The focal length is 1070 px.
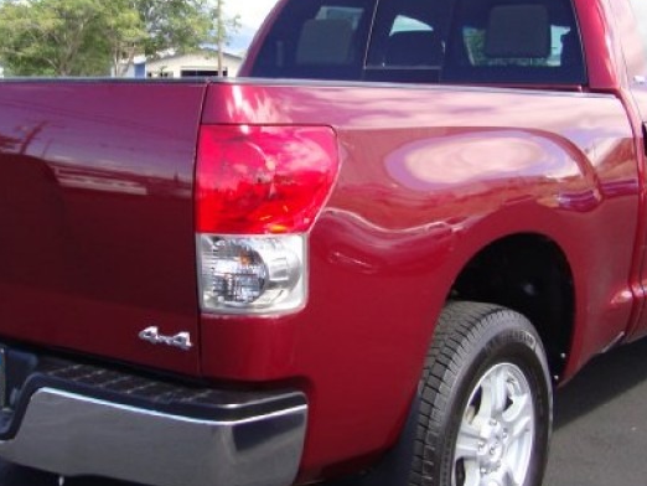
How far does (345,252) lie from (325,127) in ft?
1.03

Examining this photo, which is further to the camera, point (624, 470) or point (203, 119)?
point (624, 470)

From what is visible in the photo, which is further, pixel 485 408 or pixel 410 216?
pixel 485 408

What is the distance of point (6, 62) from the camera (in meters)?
51.0

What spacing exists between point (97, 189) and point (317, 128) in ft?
1.90

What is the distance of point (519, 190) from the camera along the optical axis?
131 inches

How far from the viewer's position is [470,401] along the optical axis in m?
3.23

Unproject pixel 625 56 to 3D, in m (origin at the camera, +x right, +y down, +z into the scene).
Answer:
(1.21, -0.75, 4.36)

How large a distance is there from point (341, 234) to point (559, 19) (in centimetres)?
213

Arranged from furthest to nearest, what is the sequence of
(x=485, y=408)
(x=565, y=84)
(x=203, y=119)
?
1. (x=565, y=84)
2. (x=485, y=408)
3. (x=203, y=119)

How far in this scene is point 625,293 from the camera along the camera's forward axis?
4164 millimetres

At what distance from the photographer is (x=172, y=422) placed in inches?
98.8

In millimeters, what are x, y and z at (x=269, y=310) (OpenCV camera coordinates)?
(-127, 159, 2524)

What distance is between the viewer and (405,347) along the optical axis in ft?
9.55

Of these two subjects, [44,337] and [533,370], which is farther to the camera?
[533,370]

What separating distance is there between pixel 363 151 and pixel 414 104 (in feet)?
1.10

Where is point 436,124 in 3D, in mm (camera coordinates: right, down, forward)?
(322, -336, 3060)

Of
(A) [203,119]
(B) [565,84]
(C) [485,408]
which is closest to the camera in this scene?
(A) [203,119]

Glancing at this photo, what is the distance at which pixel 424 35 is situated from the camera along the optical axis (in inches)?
185

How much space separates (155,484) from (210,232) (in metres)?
0.65

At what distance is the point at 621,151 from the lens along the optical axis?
4007 mm

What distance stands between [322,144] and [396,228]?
326mm

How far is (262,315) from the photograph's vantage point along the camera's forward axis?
2516 millimetres
